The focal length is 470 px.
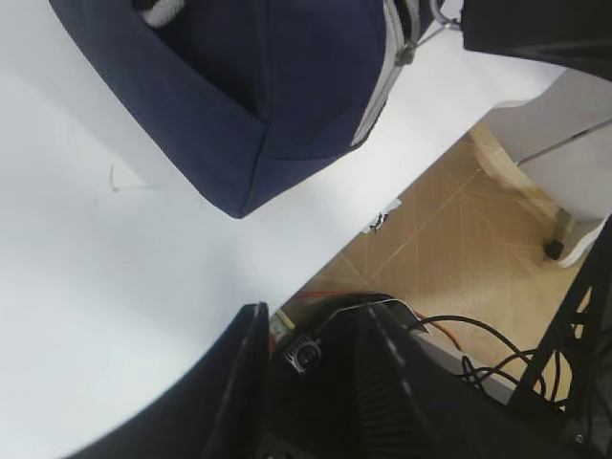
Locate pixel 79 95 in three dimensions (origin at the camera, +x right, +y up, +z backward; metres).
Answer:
(-0.170, 0.090, -0.355)

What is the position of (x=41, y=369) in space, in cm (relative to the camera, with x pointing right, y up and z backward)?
(-17.4, -10.2, -31.1)

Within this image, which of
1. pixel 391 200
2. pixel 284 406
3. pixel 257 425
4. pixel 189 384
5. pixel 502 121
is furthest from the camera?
pixel 502 121

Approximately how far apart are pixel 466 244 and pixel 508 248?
133 millimetres

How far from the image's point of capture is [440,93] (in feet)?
1.478

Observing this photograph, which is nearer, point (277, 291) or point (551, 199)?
point (277, 291)

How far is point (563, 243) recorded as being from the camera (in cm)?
133.9

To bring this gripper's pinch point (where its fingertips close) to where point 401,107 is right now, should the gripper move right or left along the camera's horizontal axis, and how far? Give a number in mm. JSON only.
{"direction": "right", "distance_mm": 84}

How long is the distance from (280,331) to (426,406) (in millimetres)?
995

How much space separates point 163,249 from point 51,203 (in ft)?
0.272

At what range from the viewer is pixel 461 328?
122.0 cm

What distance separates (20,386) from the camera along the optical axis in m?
0.306

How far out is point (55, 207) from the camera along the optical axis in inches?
13.17

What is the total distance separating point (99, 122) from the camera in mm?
355

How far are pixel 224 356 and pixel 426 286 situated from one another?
1.182 metres

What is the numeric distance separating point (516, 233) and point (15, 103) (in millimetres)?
1280

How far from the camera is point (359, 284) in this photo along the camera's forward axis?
1.166 m

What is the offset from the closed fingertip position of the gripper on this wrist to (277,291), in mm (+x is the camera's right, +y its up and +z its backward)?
(-26, -24, -246)

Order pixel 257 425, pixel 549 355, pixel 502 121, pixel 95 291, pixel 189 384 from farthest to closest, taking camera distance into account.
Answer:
pixel 502 121
pixel 549 355
pixel 95 291
pixel 257 425
pixel 189 384

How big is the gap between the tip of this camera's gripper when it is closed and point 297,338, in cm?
86.2

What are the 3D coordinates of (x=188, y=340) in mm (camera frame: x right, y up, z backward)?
(-85, -91, -340)

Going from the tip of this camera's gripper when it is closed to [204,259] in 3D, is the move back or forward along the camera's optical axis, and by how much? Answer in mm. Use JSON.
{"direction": "forward", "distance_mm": 235}

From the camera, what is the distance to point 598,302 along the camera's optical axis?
0.510m

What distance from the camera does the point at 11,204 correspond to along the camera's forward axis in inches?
12.90

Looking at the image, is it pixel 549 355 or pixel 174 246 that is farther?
pixel 549 355

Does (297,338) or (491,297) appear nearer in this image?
(297,338)

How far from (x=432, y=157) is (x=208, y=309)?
0.787ft
